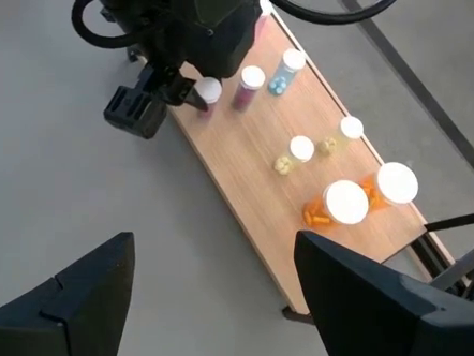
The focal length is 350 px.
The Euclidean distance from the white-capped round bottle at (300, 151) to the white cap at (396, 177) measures 10.3 centimeters.
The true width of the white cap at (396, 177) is 4.4 centimeters.
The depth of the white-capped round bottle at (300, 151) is 36.3 centimeters.
